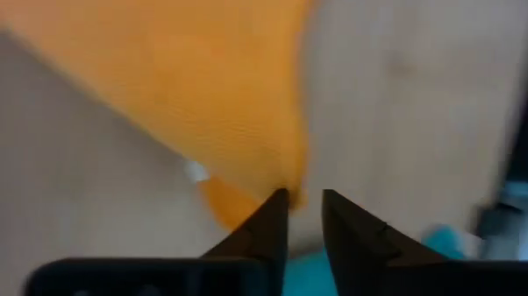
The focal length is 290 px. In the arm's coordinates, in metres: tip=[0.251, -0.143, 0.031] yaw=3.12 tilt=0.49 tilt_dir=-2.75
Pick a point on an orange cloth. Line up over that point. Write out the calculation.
Orange cloth: at (184, 57)
Where the gripper would land: (269, 180)
Offset right in the picture ≈ -0.039 m
Offset up in the picture ≈ 0.056 m
Picture right, in the arm's axes = (cos(yaw), sin(yaw)) = (cos(3.12), sin(3.12)) = (-1.000, 0.022)
Picture up, in the arm's axes = (-sin(yaw), cos(yaw)) = (-0.022, -1.000)
Move = offset right · picture right + offset up · picture up = -0.039 · (-1.000, 0.022) + 0.056 · (-0.022, -1.000) = (0.038, -0.057) m
Goal = tip + move = (0.251, -0.143) + (0.038, -0.057) = (0.289, -0.200) m
Length of the move = √(0.038² + (-0.057)²) = 0.069 m
Lined up to begin with (within 0.02 m)? 0.069 ≥ 0.02, so no
